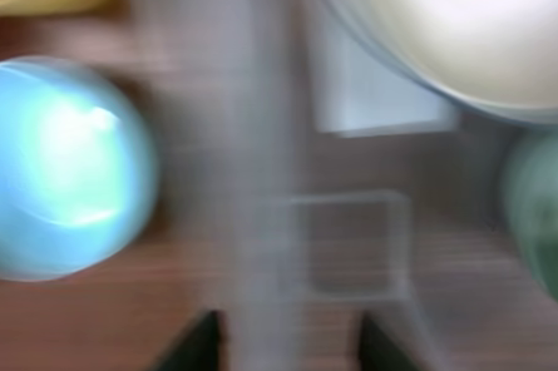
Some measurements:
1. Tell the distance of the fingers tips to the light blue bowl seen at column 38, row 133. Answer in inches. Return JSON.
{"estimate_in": 9.5}
